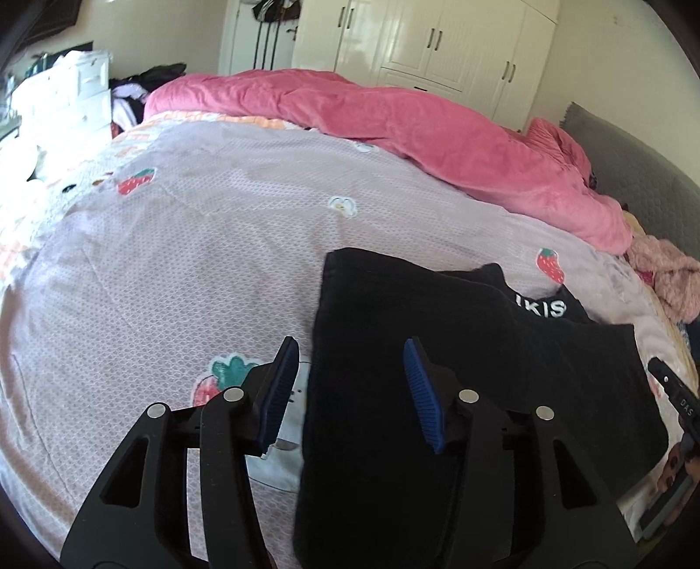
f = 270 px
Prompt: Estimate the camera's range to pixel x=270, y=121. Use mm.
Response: about 491 mm

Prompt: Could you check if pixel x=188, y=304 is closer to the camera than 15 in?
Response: yes

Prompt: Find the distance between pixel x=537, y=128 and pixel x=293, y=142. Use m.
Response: about 1.099 m

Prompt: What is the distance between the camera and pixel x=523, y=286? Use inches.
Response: about 10.6 in

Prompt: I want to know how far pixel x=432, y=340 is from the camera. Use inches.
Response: about 6.5 in

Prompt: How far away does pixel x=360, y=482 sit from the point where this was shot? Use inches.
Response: about 4.1 in

